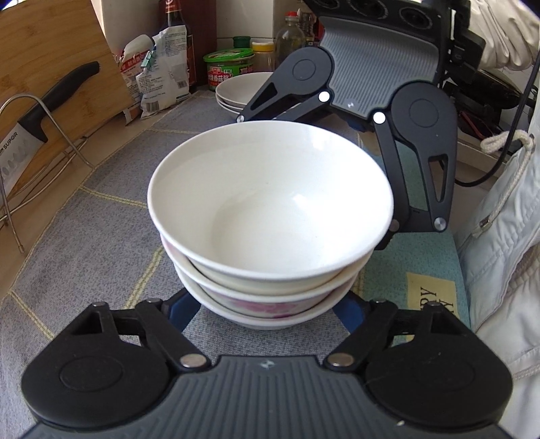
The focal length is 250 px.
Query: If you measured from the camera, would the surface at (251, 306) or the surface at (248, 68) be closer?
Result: the surface at (251, 306)
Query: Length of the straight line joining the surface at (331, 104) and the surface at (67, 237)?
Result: 26.4cm
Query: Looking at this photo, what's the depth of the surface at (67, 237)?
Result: 19.6cm
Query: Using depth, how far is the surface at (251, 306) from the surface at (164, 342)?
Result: 3.5cm
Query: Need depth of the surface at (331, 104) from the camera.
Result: 14.2cm
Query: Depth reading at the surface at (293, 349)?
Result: 14.5cm
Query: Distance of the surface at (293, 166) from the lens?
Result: 15.0cm
